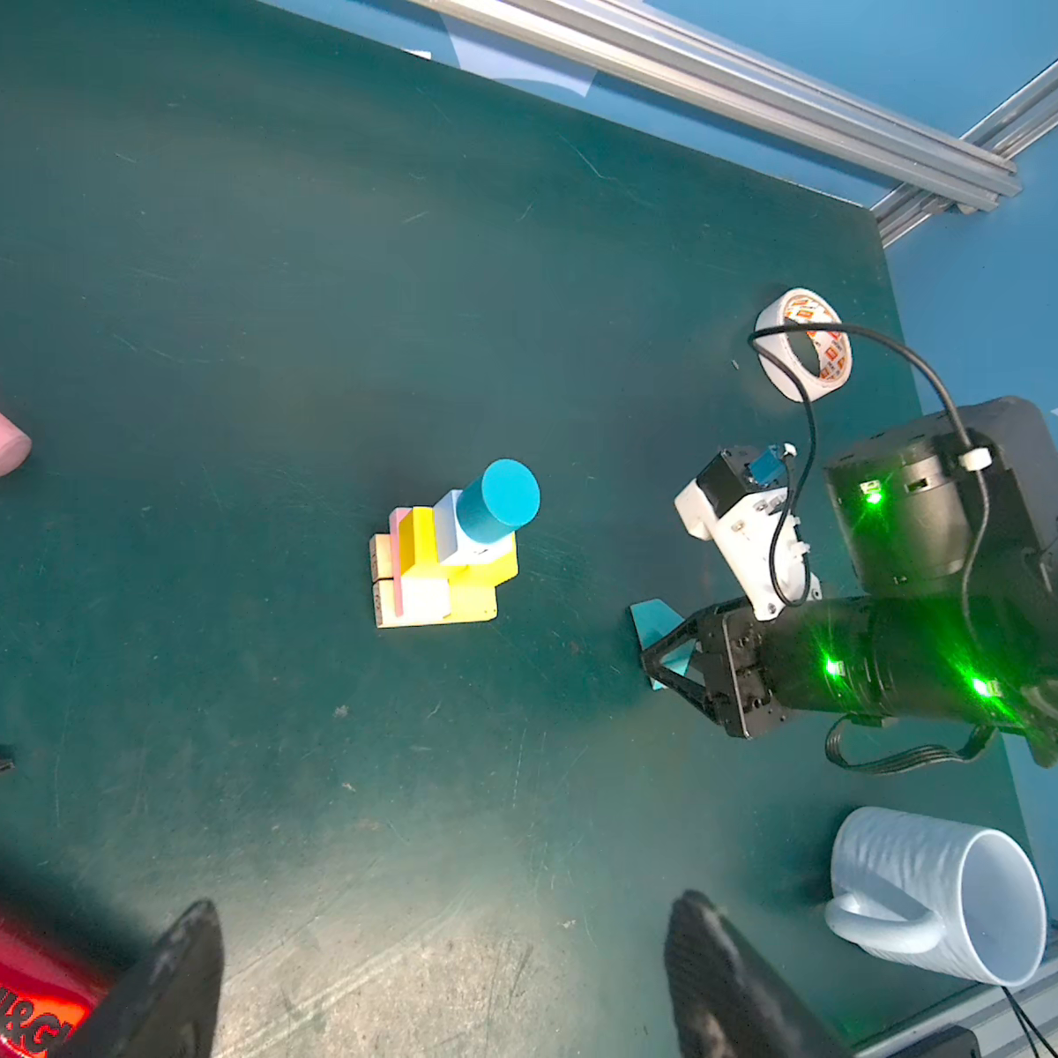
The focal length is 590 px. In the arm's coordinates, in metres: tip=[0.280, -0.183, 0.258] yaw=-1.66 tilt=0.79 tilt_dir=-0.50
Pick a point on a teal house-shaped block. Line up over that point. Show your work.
Teal house-shaped block: pixel (651, 632)
Where the gripper would land: (263, 806)
Gap right in the picture ≈ 0.260 m
Gap up in the picture ≈ 0.100 m
Picture right, in the arm's axes = (cos(yaw), sin(yaw)) = (cos(-1.66), sin(-1.66)) = (-0.089, -0.996)
Picture up, in the arm's axes = (-sin(yaw), cos(yaw)) = (0.996, -0.089)
Move = gap right × picture right + gap up × picture up = 0.260 × (-0.089, -0.996) + 0.100 × (0.996, -0.089) = (0.076, -0.268) m
New position = tip + move = (0.280, -0.183) + (0.076, -0.268) = (0.356, -0.451) m
Length of the move = √(0.076² + (-0.268)²) = 0.279 m
Already lined up (within 0.02 m)? 0.279 ≥ 0.02, so no
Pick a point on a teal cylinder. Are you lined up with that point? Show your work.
Teal cylinder: pixel (497, 500)
Where the gripper would land: (263, 806)
Gap right in the picture ≈ 0.081 m
Gap up in the picture ≈ 0.127 m
Picture right, in the arm's axes = (cos(yaw), sin(yaw)) = (cos(-1.66), sin(-1.66)) = (-0.089, -0.996)
Picture up, in the arm's axes = (-sin(yaw), cos(yaw)) = (0.996, -0.089)
Move = gap right × picture right + gap up × picture up = 0.081 × (-0.089, -0.996) + 0.127 × (0.996, -0.089) = (0.119, -0.092) m
New position = tip + move = (0.280, -0.183) + (0.119, -0.092) = (0.399, -0.275) m
Length of the move = √(0.119² + (-0.092)²) = 0.150 m
Lined up (within 0.02 m)? 0.150 ≥ 0.02, so no
